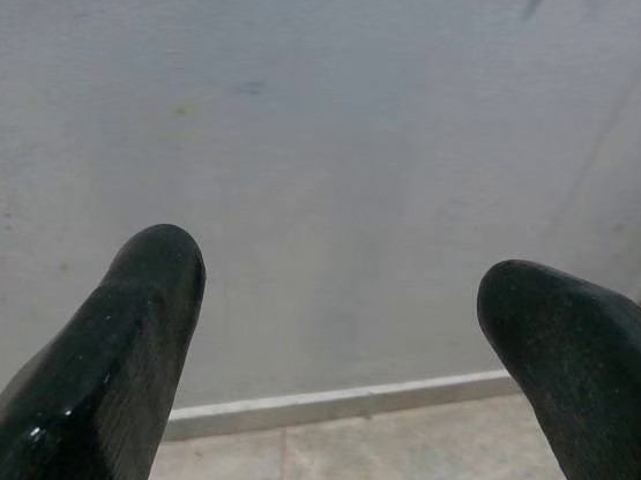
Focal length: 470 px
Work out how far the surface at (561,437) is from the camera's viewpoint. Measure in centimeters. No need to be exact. 8 cm
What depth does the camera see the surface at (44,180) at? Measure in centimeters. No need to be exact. 51 cm
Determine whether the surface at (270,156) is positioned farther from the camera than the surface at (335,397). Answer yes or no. no
